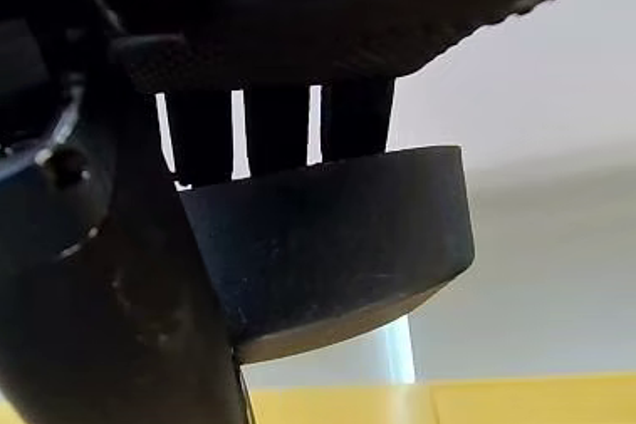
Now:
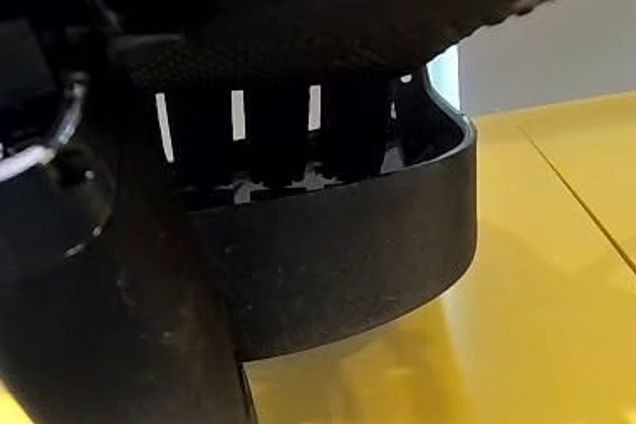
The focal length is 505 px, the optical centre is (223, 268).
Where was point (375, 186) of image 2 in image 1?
on the gripper
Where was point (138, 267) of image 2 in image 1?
on the gripper
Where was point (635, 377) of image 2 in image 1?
out of view
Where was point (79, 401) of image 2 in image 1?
on the gripper
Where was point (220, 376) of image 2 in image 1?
on the gripper
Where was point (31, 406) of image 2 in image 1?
on the gripper
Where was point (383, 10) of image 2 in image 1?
on the gripper
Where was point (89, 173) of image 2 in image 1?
on the gripper
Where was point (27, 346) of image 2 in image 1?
on the gripper
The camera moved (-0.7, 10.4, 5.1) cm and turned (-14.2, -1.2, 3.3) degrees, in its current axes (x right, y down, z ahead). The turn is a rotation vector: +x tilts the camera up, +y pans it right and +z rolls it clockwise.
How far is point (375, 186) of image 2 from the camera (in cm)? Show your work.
In image 1: it moves with the camera, so can't triangulate
Depth by eye ≈ 7.7 cm
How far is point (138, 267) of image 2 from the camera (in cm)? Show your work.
In image 1: it moves with the camera, so can't triangulate
Depth by eye ≈ 5.3 cm
